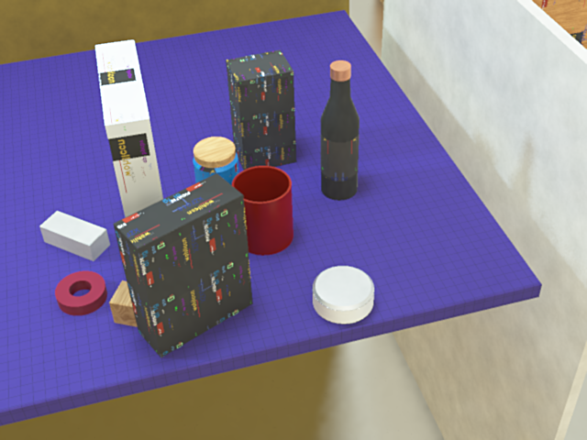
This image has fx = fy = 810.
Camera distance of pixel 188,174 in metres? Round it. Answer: 1.4
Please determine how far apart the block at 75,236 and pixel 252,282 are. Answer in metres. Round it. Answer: 0.3
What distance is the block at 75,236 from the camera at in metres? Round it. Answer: 1.2
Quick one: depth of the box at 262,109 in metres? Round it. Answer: 1.3
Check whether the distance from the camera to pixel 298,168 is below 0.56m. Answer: No.
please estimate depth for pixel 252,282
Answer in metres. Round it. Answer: 1.2
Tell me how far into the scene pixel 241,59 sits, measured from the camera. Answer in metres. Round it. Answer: 1.3
